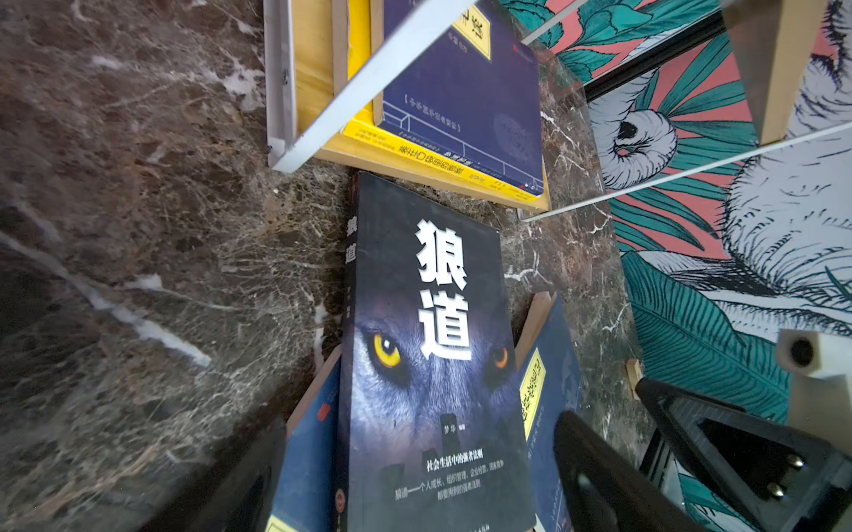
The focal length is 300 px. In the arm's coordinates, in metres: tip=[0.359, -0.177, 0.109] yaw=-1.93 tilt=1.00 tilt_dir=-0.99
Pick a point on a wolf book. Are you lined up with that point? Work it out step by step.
Wolf book: at (433, 470)
Spot straight below the gripper: (310, 401)
Error right in the image ≈ 0.067 m
Error up in the image ≈ -0.038 m
Image right, in the arm's axes = (cos(yaw), sin(yaw)) = (cos(-1.93), sin(-1.93)) = (-0.352, -0.936)
Image up, in the arm's axes = (-sin(yaw), cos(yaw)) = (0.936, -0.352)
Move = error right × image right + error up × image up = 0.067 × (-0.352, -0.936) + (-0.038) × (0.936, -0.352) = (-0.059, -0.049) m
Goal = tip + move = (0.359, -0.177) + (-0.059, -0.049) = (0.300, -0.226) m
Length of the move = √((-0.059)² + (-0.049)²) = 0.077 m
Lined up (within 0.02 m)? 0.077 ≥ 0.02, so no
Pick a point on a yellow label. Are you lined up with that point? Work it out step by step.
Yellow label: at (534, 377)
Spot straight below the gripper: (310, 401)
Error right in the image ≈ 0.221 m
Error up in the image ≈ -0.002 m
Image right, in the arm's axes = (cos(yaw), sin(yaw)) = (cos(-1.93), sin(-1.93)) = (-0.352, -0.936)
Image up, in the arm's axes = (-sin(yaw), cos(yaw)) = (0.936, -0.352)
Move = error right × image right + error up × image up = 0.221 × (-0.352, -0.936) + (-0.002) × (0.936, -0.352) = (-0.080, -0.206) m
Goal = tip + move = (0.359, -0.177) + (-0.080, -0.206) = (0.279, -0.383) m
Length of the move = √((-0.080)² + (-0.206)²) = 0.221 m
Lined up (within 0.02 m)? 0.221 ≥ 0.02, so no
